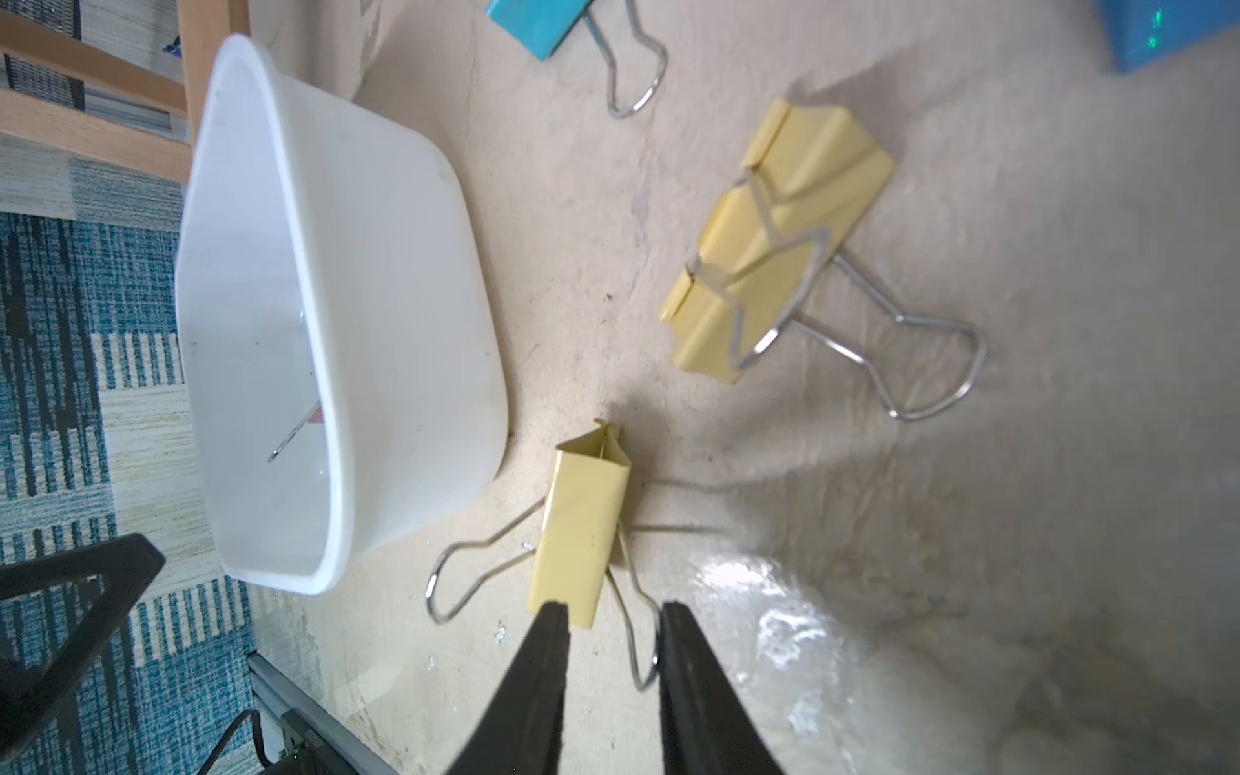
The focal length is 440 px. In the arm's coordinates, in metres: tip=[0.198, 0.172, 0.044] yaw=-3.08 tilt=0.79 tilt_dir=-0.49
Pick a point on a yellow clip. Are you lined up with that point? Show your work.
Yellow clip: at (582, 529)
Spot straight below the gripper: (697, 569)
Error right in the image ≈ -0.019 m
Error up in the image ≈ 0.013 m
Image right, in the arm's axes = (cos(yaw), sin(yaw)) = (cos(-3.08), sin(-3.08)) = (-0.998, -0.062)
Image up, in the arm's axes = (-sin(yaw), cos(yaw)) = (0.062, -0.998)
Move = error right × image right + error up × image up = -0.019 × (-0.998, -0.062) + 0.013 × (0.062, -0.998) = (0.020, -0.012) m
New position = tip + move = (0.198, 0.172) + (0.020, -0.012) = (0.218, 0.160) m
Distance to move = √(0.020² + (-0.012)²) = 0.023 m
Lined up (within 0.02 m)? 0.023 ≥ 0.02, so no
